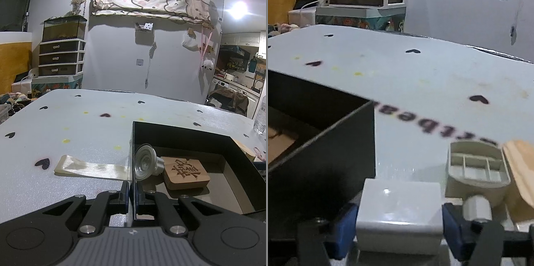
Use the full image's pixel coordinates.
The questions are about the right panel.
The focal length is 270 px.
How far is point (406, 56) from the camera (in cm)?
48.8
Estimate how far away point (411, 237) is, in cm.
12.2
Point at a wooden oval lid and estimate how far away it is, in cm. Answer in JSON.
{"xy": [532, 175], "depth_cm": 18.9}
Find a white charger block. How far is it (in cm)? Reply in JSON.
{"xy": [400, 210], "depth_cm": 12.8}
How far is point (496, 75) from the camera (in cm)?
42.9
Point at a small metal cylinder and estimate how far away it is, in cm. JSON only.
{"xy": [476, 207], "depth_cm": 17.0}
